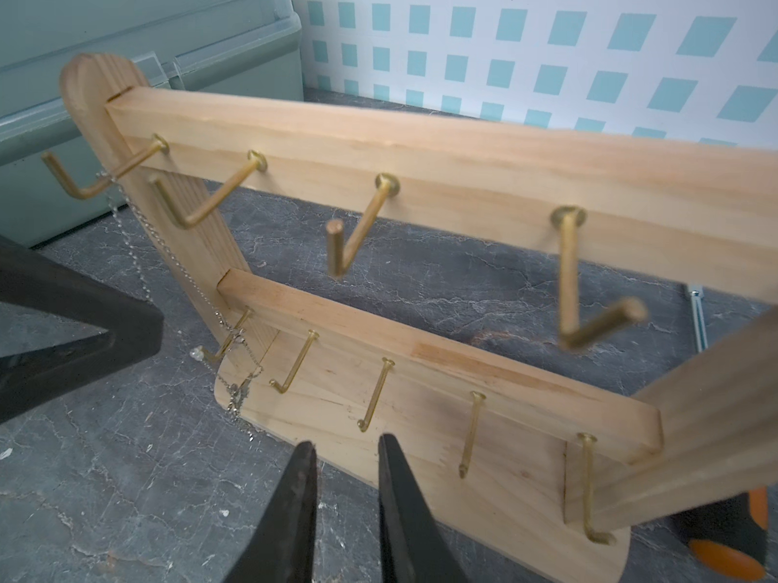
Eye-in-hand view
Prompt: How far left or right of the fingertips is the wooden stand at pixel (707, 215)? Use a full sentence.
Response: To be in line with the wooden stand at pixel (707, 215), the fingertips should slide 6.5 centimetres to the right.

